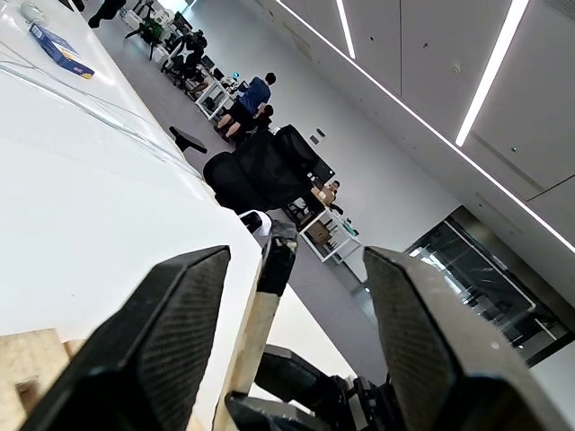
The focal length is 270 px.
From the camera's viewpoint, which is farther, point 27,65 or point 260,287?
point 27,65

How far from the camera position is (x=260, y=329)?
0.114m

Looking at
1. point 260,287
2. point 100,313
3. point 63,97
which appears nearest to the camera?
point 260,287

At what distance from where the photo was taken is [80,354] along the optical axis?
0.049 m

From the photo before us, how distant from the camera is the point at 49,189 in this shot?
31.0 centimetres

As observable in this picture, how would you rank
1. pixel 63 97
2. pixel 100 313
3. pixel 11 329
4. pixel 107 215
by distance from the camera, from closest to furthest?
1. pixel 11 329
2. pixel 100 313
3. pixel 107 215
4. pixel 63 97

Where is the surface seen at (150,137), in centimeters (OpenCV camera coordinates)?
(-34.0, -23.1, 65.1)

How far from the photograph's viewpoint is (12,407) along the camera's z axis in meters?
0.145

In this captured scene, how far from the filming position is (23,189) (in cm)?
28.2

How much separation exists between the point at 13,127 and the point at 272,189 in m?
1.197

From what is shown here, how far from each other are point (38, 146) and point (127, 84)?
59.0 cm

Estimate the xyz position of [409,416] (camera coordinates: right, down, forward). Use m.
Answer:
(0.029, 0.045, 0.067)

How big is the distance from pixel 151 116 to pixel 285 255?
844mm

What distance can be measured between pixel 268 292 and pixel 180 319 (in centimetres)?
4.9

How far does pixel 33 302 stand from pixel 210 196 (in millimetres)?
488

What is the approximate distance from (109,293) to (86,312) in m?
0.033

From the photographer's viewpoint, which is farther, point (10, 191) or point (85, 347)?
point (10, 191)

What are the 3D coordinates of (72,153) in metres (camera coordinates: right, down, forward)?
(-0.313, -0.114, 0.386)

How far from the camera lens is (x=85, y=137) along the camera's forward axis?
44.1cm

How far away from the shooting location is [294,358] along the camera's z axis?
0.177m

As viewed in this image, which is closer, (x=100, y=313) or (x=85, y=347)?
(x=85, y=347)

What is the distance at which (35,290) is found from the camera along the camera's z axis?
0.728ft

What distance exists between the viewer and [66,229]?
289mm
